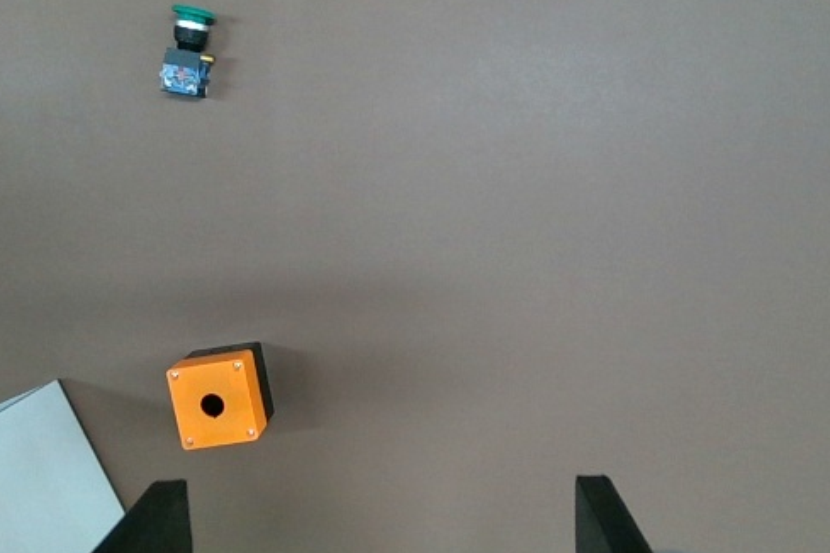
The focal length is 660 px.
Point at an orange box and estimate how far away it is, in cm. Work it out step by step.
Location: (221, 392)
Endpoints: (174, 406), (269, 387)
Span in the image = sqrt((269 - 174)**2 + (406 - 387)**2) = 97 px
Physical span ~ 8.8 cm
Depth = focal length * physical span / span in the image = 660 * 8.8 / 97 = 59.9 cm
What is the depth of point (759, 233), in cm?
63.1
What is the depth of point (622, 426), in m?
0.661
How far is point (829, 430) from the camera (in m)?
0.657
